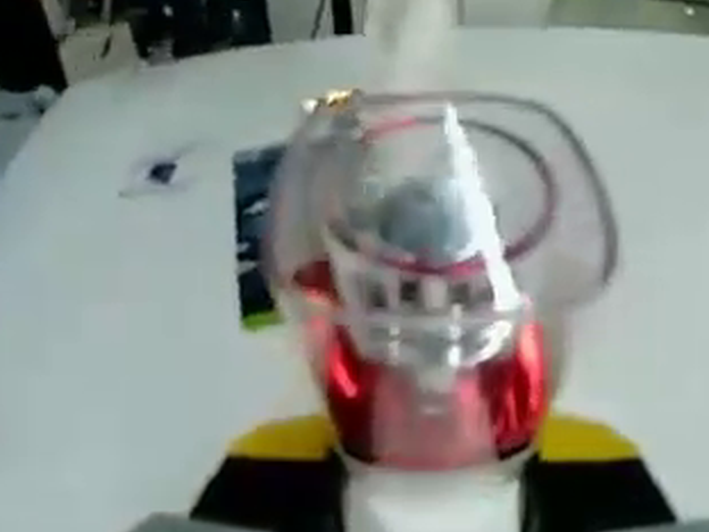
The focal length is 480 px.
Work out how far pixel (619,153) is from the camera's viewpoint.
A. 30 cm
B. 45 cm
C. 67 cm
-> A. 30 cm
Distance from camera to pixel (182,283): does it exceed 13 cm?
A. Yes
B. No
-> A. Yes
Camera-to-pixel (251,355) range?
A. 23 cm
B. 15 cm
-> A. 23 cm
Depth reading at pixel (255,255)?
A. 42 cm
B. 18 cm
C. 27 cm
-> C. 27 cm
